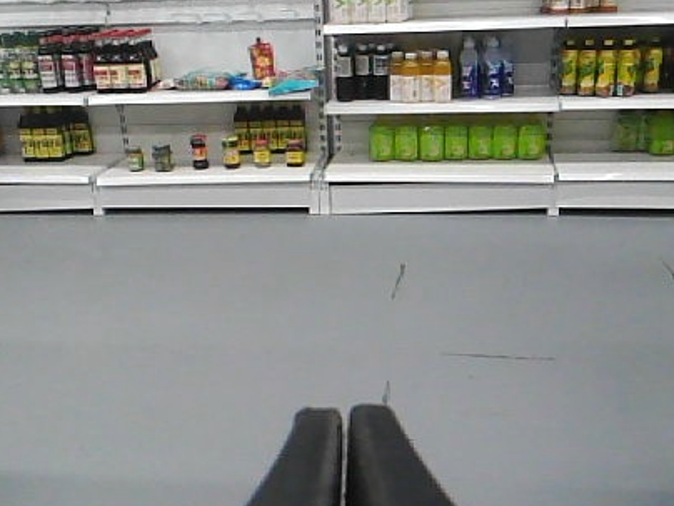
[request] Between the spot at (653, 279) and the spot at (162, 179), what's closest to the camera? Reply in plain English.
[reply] In this photo, of the spot at (653, 279) and the spot at (162, 179), the one closer to the camera is the spot at (653, 279).
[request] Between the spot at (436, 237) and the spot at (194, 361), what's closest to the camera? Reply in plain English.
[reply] In this photo, of the spot at (436, 237) and the spot at (194, 361), the one closer to the camera is the spot at (194, 361).
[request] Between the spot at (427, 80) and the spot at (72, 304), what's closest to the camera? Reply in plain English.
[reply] In this photo, of the spot at (427, 80) and the spot at (72, 304), the one closer to the camera is the spot at (72, 304).
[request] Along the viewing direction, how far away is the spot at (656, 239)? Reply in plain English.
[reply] Measured from the camera, the spot at (656, 239) is 2.88m away.
